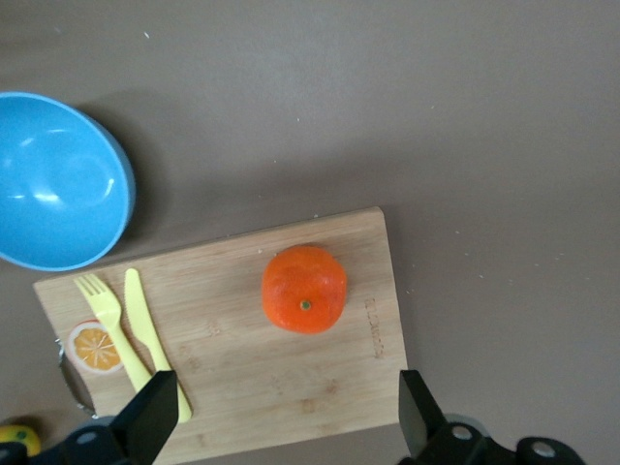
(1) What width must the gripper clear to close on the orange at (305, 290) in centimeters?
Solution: Maybe 6.8 centimeters.
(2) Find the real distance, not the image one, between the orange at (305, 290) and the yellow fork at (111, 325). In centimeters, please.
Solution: 19.6 centimeters
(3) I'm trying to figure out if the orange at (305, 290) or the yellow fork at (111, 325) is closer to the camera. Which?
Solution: Closer: the orange
